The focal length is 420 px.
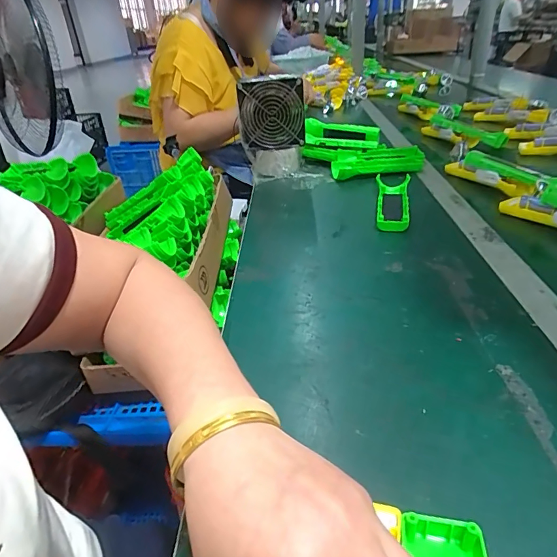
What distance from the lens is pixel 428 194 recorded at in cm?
69.8

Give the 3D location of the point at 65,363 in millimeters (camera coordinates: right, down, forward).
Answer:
(-307, 123, 598)

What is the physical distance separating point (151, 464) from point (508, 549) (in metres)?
0.423

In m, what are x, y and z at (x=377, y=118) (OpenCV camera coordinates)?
(0.320, -0.518, 1.342)

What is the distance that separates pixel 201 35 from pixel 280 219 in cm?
84.0

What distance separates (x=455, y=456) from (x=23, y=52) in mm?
1254

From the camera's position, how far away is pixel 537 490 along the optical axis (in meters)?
0.261

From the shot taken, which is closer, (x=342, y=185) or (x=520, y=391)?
(x=520, y=391)

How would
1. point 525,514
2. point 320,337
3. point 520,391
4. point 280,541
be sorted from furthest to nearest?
1. point 320,337
2. point 520,391
3. point 525,514
4. point 280,541

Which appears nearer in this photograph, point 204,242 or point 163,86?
point 204,242

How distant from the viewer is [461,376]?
34.6cm

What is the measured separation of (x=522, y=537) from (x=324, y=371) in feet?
0.569

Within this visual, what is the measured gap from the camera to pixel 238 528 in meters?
0.156

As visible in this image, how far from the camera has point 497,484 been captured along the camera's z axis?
266 mm

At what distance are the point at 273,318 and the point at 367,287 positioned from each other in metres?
0.117

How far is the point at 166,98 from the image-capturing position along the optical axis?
115.0 centimetres

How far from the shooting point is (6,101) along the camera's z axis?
107.0 centimetres

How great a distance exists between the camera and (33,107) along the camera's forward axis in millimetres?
1092

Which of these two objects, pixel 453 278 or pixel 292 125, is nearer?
pixel 453 278

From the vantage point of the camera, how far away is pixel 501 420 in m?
0.308

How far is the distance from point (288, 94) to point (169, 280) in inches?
22.62

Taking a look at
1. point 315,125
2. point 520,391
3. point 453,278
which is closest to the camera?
point 520,391

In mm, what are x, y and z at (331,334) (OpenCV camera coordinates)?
(52, 55, 410)
